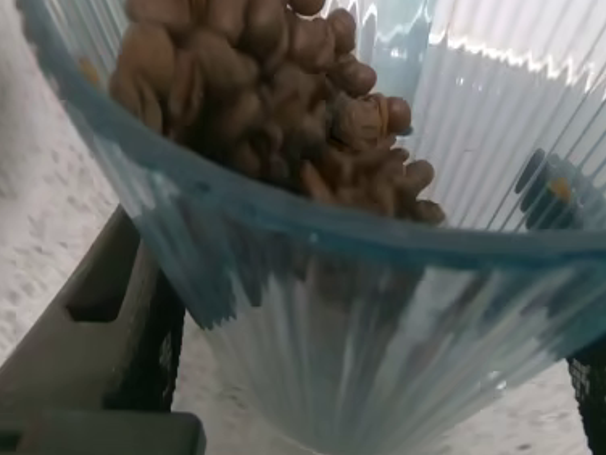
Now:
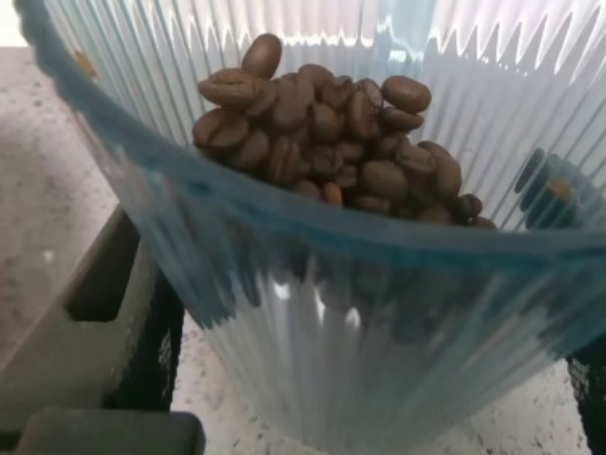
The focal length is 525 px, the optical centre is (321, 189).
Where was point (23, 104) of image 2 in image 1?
out of view
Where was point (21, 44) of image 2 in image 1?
out of view
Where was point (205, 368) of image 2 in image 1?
hidden
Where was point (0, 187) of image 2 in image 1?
out of view
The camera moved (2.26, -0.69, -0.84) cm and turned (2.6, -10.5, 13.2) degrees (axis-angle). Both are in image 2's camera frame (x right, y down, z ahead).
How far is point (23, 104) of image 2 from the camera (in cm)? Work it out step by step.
In image 1: out of view, so can't triangulate
Depth ~ 25.0 cm
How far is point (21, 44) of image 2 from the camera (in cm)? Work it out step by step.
In image 1: out of view, so can't triangulate
Depth ~ 26.7 cm
